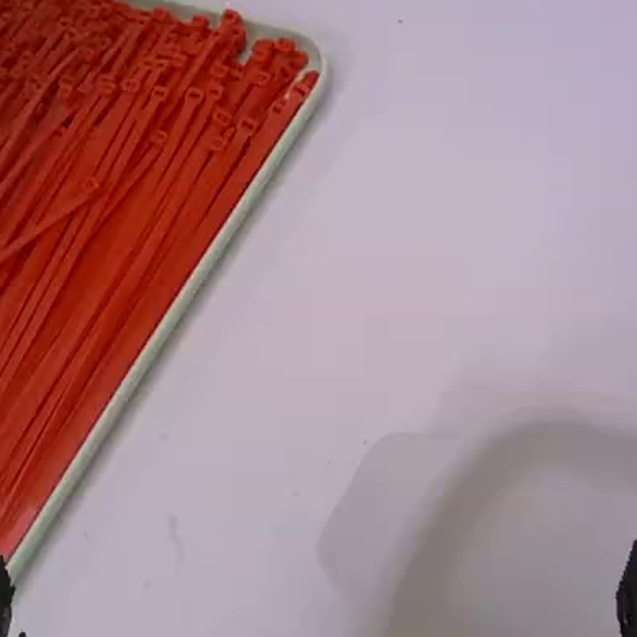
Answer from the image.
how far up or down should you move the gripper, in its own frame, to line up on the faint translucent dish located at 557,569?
down by 10.3 centimetres
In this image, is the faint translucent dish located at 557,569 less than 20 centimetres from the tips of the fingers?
yep
